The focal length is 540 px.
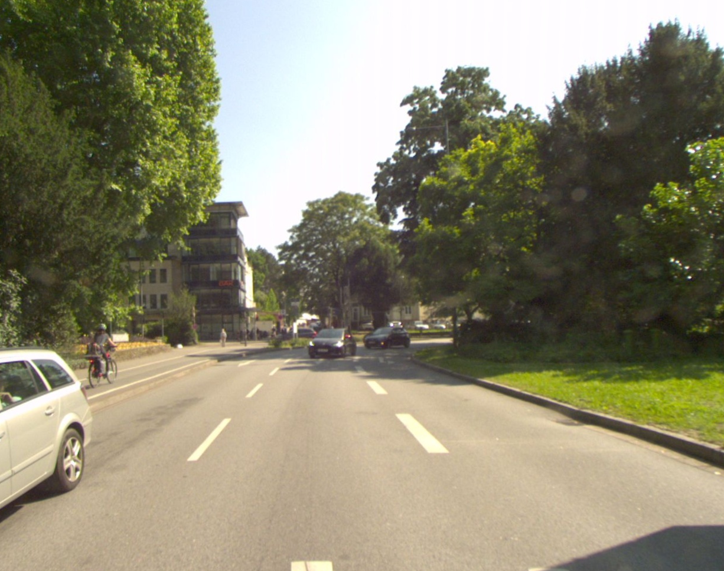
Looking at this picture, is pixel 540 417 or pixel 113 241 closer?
pixel 540 417

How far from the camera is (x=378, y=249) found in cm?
6991

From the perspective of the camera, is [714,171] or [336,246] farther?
[336,246]

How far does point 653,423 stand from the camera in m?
7.96

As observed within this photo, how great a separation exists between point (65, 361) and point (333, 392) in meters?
12.2

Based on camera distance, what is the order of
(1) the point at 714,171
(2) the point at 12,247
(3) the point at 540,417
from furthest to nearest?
(2) the point at 12,247, (1) the point at 714,171, (3) the point at 540,417

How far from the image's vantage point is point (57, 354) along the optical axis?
18.7 metres

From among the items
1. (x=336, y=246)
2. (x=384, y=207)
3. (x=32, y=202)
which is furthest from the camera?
(x=336, y=246)

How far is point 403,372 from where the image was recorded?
19.2 metres

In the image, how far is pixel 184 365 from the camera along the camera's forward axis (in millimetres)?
22793

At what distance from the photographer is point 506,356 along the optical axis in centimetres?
1845

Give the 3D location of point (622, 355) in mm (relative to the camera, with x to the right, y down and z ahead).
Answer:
(7290, 2039, 15951)

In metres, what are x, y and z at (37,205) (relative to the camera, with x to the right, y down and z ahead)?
(-10.77, -2.63, 17.03)

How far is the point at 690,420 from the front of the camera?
26.3ft

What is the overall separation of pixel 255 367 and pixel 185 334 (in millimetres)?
35780

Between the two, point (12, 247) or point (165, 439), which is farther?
point (12, 247)

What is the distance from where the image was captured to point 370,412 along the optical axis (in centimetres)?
1025

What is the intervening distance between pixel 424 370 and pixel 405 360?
637 centimetres

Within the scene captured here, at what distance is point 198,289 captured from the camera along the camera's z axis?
67.9 m

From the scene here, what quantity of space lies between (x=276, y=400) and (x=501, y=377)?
244 inches

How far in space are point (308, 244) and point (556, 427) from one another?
2446 inches

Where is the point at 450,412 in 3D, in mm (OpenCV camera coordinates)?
(1632, 2448, 10340)

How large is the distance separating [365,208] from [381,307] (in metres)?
13.8
